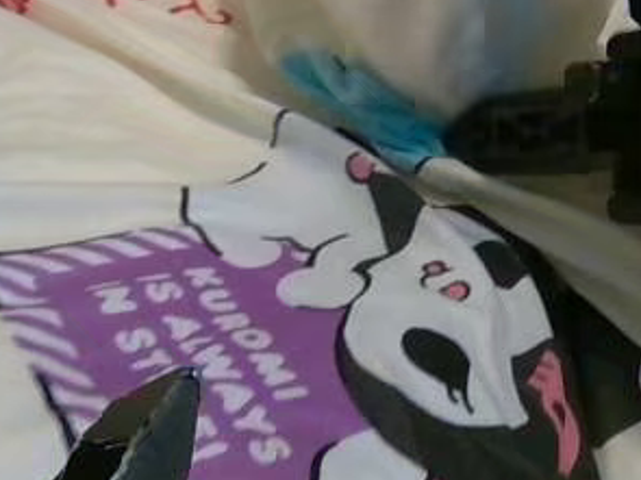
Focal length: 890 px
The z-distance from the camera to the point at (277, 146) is thirty-two centimetres.
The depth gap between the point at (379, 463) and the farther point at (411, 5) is seven centimetres.
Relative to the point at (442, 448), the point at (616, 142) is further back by four centimetres.
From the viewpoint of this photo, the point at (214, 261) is twenty-six centimetres away.
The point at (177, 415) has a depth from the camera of eleven centimetres.
